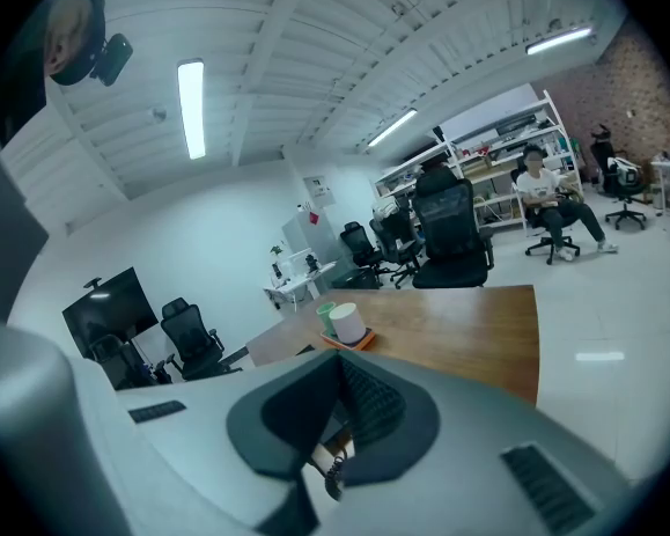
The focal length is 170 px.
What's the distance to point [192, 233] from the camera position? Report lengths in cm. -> around 183 centimeters
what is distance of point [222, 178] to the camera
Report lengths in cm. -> around 205 centimeters
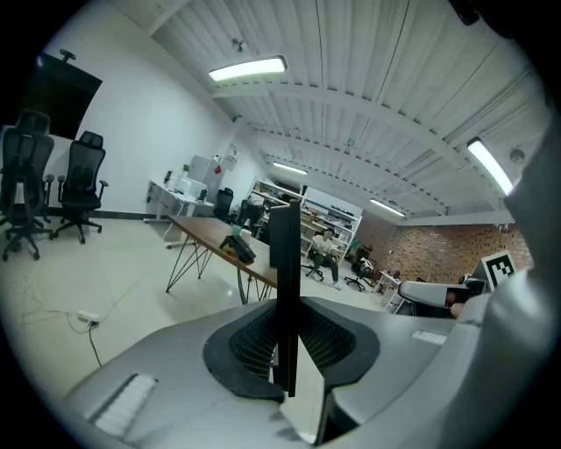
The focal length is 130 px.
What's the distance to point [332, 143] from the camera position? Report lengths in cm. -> around 224 centimeters
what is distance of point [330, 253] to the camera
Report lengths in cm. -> around 257 centimeters
